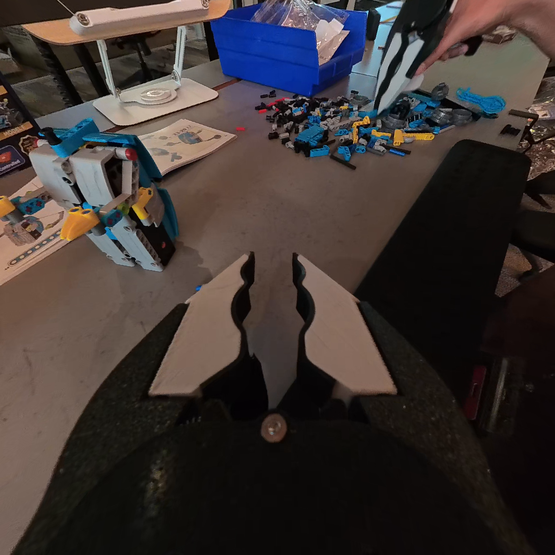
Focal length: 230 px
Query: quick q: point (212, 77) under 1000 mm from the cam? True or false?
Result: True
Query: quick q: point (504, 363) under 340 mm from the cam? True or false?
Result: True
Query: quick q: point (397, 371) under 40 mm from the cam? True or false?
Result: False
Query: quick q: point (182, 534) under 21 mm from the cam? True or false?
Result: False
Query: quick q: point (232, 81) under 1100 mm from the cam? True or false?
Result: True
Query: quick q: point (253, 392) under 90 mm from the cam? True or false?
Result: False
